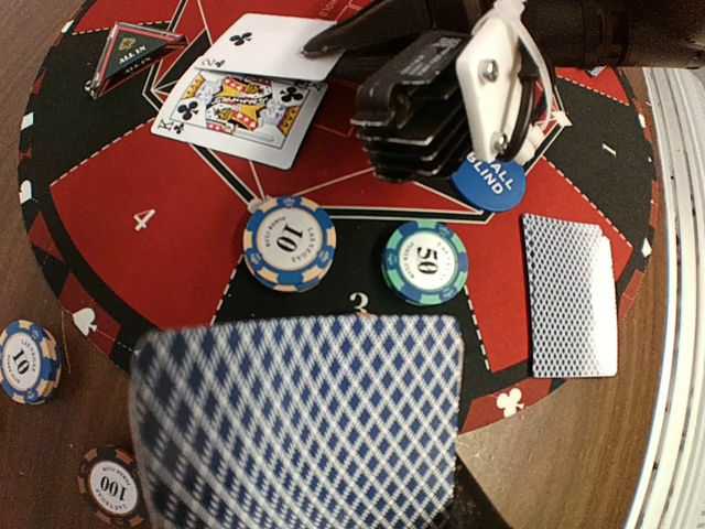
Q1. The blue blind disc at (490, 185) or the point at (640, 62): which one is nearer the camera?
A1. the point at (640, 62)

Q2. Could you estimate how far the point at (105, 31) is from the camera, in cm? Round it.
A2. approximately 18 cm

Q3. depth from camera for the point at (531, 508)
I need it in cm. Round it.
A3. approximately 16 cm

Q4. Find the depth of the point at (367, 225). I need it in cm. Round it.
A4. approximately 18 cm

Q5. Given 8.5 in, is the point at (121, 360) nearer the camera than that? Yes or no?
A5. yes

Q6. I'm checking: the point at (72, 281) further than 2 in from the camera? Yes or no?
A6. yes

